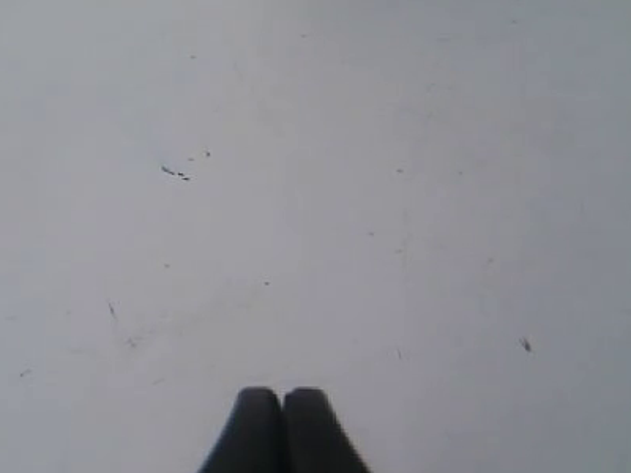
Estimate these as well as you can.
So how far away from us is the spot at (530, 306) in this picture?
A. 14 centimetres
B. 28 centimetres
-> B
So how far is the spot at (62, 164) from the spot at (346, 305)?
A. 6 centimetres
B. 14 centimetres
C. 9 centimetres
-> B
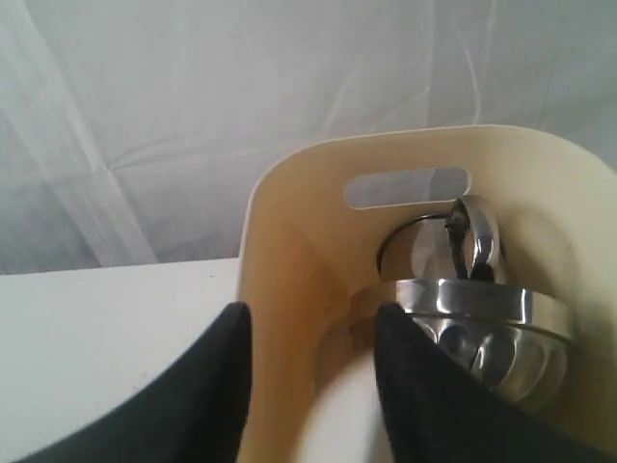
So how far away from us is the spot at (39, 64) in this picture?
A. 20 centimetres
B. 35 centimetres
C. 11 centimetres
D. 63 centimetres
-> B
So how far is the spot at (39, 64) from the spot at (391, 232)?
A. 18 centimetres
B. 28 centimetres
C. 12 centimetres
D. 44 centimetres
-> B
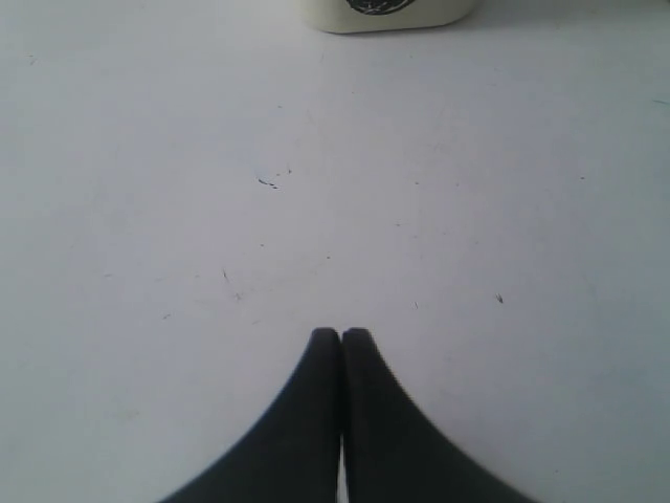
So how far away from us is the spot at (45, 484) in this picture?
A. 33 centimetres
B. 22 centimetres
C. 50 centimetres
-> B
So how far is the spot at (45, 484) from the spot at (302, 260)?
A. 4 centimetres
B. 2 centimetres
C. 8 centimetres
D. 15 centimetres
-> D
